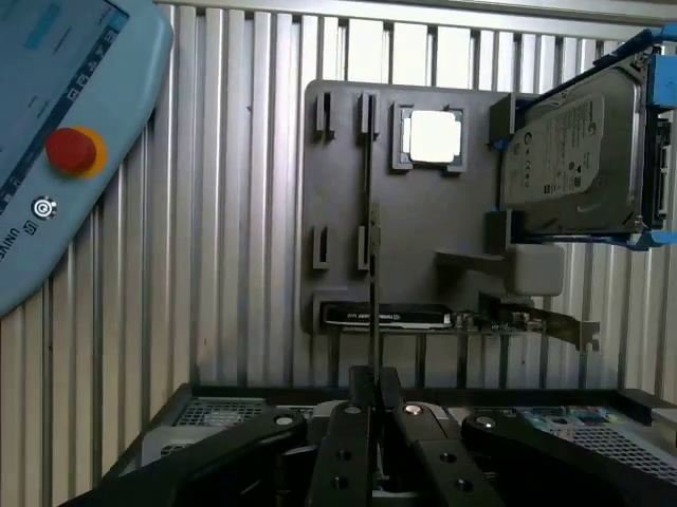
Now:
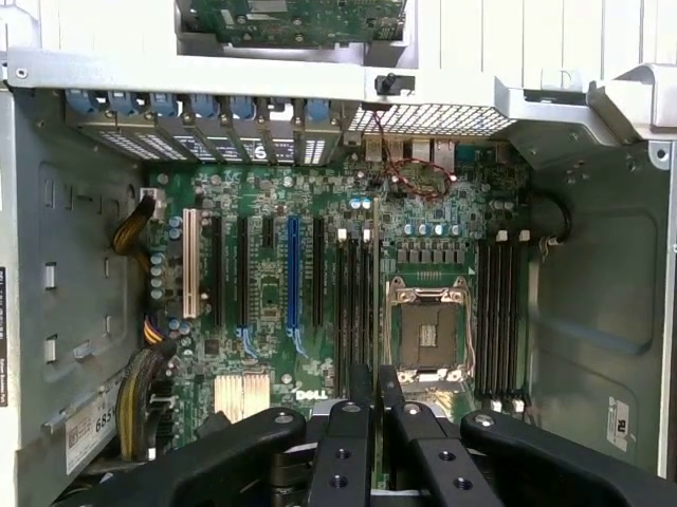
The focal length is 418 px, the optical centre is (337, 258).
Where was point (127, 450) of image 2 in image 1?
out of view
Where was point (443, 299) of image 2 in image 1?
out of view
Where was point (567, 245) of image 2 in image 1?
out of view
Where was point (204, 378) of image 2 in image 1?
out of view
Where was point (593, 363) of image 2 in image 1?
out of view
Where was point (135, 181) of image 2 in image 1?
hidden
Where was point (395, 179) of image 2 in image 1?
hidden
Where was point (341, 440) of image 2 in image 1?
on the gripper
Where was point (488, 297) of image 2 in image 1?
out of view
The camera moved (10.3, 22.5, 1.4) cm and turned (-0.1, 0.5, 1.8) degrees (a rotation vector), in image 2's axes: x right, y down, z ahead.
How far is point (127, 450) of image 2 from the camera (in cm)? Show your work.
Match in image 1: out of view, so can't triangulate
Estimated depth ≈ 26.5 cm
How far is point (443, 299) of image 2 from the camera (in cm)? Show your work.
Match in image 1: out of view, so can't triangulate
Estimated depth ≈ 36.3 cm
